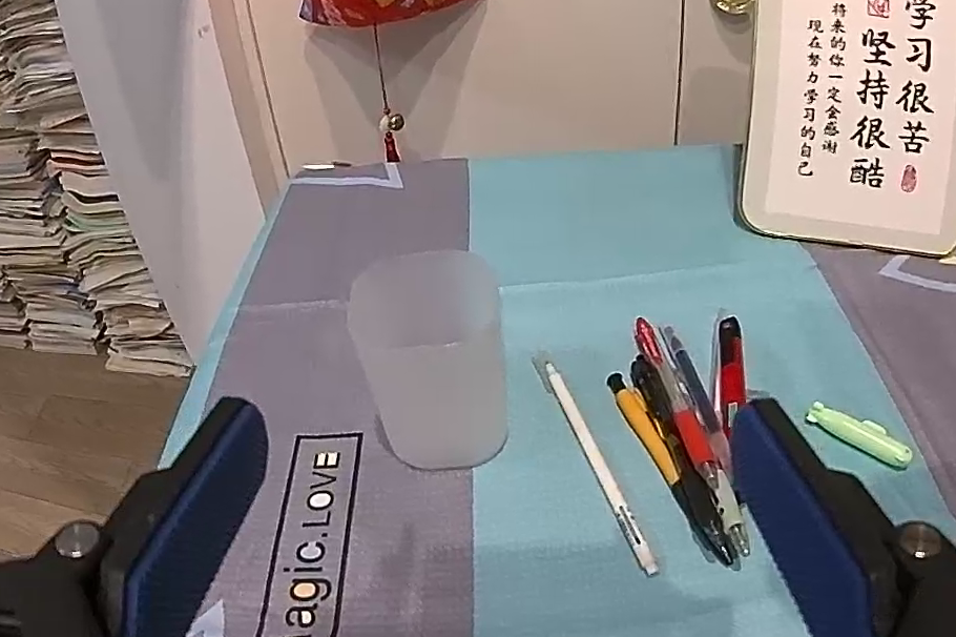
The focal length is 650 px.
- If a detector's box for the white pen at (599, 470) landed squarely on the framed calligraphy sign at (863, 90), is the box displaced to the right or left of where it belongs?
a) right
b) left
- a
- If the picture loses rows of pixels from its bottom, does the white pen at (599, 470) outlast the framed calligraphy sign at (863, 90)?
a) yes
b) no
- b
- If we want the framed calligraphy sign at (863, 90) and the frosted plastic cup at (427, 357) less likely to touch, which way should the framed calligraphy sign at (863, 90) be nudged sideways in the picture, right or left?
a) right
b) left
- a
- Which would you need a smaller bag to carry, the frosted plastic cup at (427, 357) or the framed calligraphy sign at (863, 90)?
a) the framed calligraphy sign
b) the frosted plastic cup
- b
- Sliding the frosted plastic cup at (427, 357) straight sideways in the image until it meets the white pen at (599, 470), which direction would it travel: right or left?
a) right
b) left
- a
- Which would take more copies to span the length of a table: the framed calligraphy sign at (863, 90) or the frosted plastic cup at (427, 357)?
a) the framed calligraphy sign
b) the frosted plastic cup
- b
